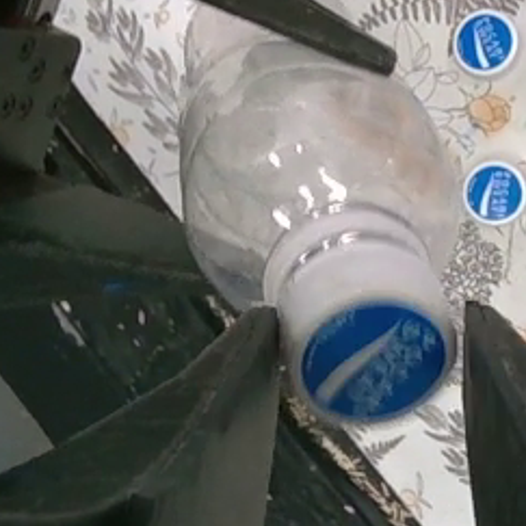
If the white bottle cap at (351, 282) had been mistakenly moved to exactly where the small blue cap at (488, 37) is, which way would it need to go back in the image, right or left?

Left.

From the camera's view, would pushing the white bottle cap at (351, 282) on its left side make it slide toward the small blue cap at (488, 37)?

Yes.

